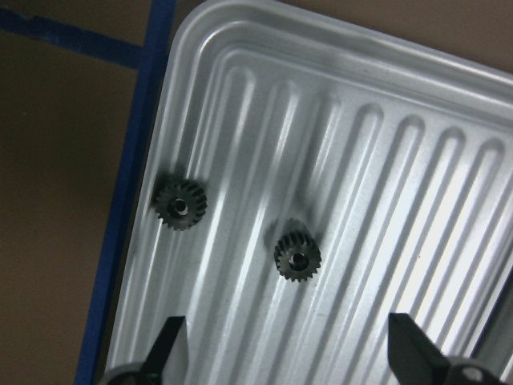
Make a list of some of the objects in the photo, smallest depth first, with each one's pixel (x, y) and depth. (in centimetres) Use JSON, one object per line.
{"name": "black metal gear", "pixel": [181, 204], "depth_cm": 16.8}
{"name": "silver metal tray", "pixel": [353, 176], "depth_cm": 17.4}
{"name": "black metal gear", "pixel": [297, 257], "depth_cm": 17.7}

